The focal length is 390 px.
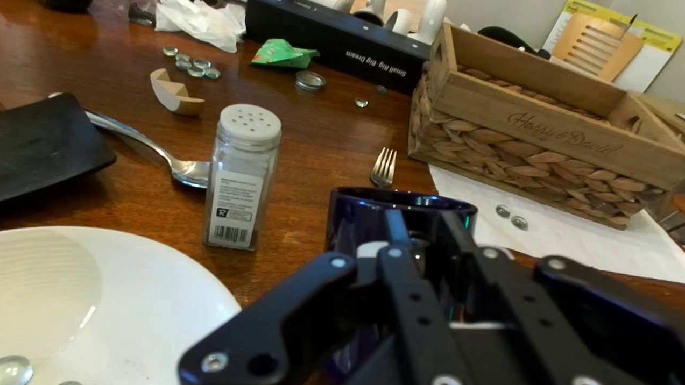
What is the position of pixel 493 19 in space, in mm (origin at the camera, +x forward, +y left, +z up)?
(2349, -899, 1030)

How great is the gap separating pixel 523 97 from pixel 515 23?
2317mm

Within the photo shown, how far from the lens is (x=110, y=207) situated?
0.309 meters

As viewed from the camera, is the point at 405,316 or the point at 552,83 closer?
the point at 405,316

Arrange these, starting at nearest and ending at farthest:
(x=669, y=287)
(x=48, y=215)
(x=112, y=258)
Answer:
(x=112, y=258)
(x=48, y=215)
(x=669, y=287)

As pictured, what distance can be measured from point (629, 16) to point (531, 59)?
2.231m

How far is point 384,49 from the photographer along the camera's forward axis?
61.2 cm

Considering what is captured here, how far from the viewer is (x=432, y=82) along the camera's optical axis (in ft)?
1.611

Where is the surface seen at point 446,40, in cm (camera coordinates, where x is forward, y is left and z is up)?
(50.0, -13.2, 19.3)

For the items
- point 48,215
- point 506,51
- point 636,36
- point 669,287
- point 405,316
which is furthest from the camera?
point 636,36

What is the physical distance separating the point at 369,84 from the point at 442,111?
0.217 m

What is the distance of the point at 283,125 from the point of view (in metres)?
0.474

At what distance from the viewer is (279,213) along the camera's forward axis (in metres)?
0.357

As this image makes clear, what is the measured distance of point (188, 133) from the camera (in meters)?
0.407

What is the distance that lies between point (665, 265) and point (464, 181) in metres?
0.258

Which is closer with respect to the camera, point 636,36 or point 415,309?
point 415,309

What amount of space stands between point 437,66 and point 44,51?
1.489 ft

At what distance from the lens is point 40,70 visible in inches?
16.42

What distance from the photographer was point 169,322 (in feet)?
0.787

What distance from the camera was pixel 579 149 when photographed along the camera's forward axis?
1.472 ft

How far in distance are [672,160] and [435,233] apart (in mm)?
431

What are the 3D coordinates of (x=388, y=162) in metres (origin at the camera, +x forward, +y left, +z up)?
(0.459, -0.054, 0.035)

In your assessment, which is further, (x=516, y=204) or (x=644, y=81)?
(x=644, y=81)
